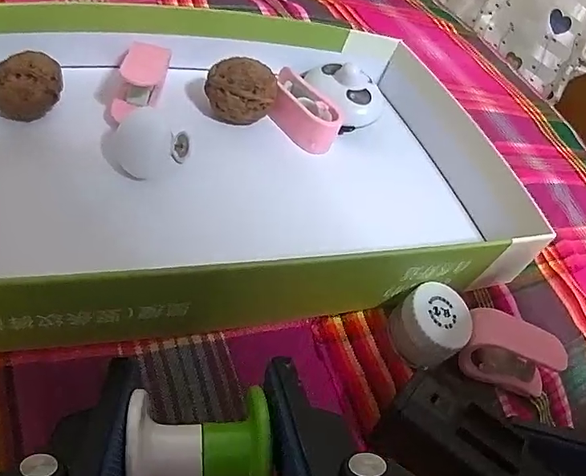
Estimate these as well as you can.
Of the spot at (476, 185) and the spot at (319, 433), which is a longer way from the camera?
spot at (476, 185)
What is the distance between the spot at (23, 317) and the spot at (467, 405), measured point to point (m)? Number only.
0.127
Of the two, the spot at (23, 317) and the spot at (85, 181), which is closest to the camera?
spot at (23, 317)
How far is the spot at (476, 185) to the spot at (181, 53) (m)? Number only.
0.158
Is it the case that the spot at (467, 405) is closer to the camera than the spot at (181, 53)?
yes
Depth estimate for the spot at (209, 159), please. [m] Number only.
0.197
